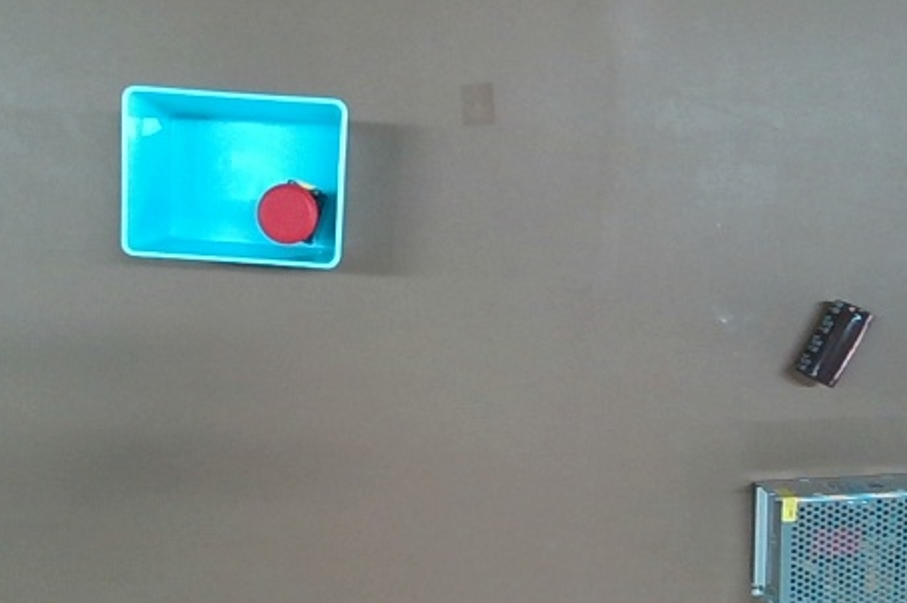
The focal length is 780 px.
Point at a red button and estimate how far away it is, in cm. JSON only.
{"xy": [288, 206], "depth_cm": 49.4}
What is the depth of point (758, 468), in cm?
60.4
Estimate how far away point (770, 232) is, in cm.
57.4
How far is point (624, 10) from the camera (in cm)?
54.8
